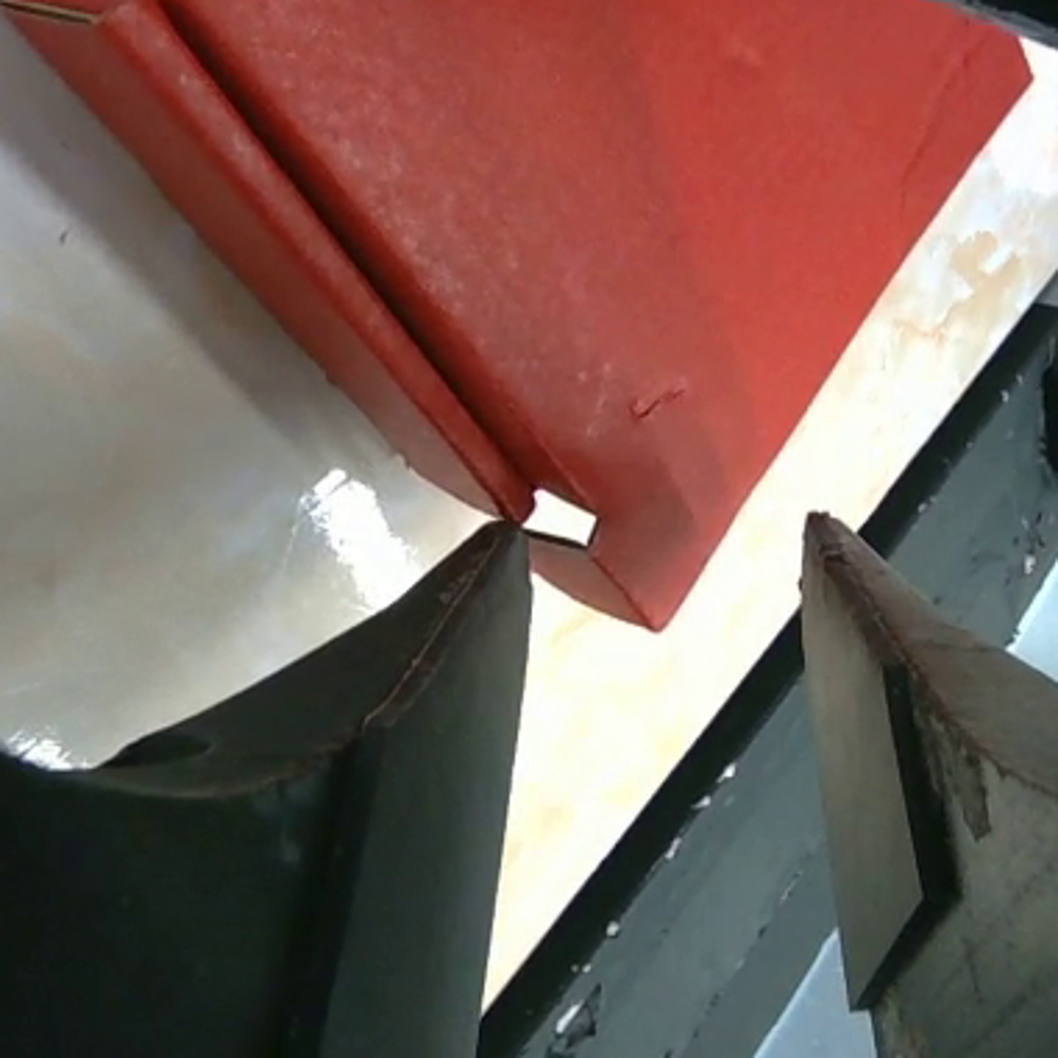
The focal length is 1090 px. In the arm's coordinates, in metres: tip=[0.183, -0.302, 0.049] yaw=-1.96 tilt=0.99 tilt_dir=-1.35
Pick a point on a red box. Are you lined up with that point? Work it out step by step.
Red box: at (574, 182)
Where the gripper would land, going straight down: (653, 542)
Error right in the picture ≈ -0.010 m
Error up in the picture ≈ 0.051 m
Picture right, in the arm's axes = (cos(yaw), sin(yaw)) = (cos(-1.96), sin(-1.96)) = (-0.379, -0.925)
Picture up, in the arm's axes = (-sin(yaw), cos(yaw)) = (0.925, -0.379)
Move = error right * picture right + error up * picture up = -0.010 * (-0.379, -0.925) + 0.051 * (0.925, -0.379) = (0.051, -0.010) m
Target = tip + move = (0.183, -0.302) + (0.051, -0.010) = (0.234, -0.312) m
Distance to move = sqrt(0.051^2 + (-0.010)^2) = 0.052 m
Lined up (within 0.02 m)? 0.052 >= 0.02, so no
